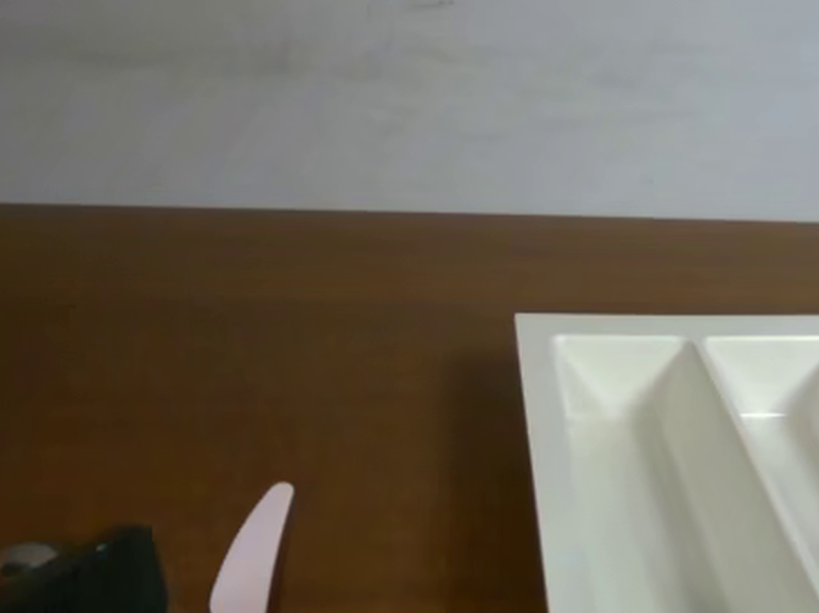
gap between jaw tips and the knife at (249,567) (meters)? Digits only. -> 0.233
